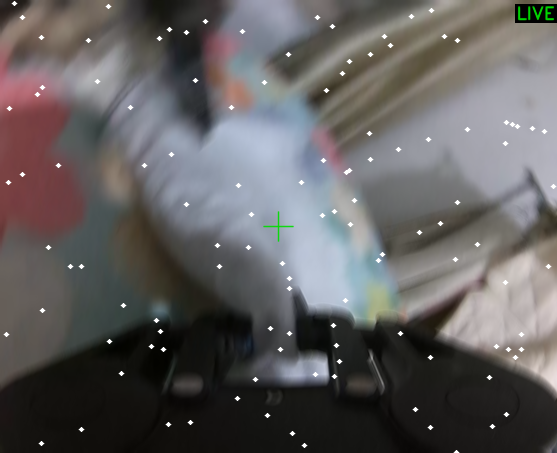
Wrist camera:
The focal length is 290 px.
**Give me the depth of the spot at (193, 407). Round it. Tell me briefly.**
5 cm.

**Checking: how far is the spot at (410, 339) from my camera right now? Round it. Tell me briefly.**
Roughly 8 cm from the viewpoint.

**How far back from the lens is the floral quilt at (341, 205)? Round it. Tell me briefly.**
The camera is 47 cm from the floral quilt at (341, 205).

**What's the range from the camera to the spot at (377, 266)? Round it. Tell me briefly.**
I'd say 48 cm.

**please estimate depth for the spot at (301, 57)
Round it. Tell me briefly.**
Its depth is about 76 cm.

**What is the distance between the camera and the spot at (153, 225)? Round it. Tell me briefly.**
Roughly 16 cm.

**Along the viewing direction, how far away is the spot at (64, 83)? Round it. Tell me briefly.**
I'd estimate 14 cm.

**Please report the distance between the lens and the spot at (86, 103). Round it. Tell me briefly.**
Somewhere near 15 cm.

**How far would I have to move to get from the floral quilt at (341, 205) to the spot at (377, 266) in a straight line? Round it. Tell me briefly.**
Looks like 12 cm.

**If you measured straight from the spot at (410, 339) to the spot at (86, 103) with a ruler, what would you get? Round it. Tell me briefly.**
I get 22 cm.

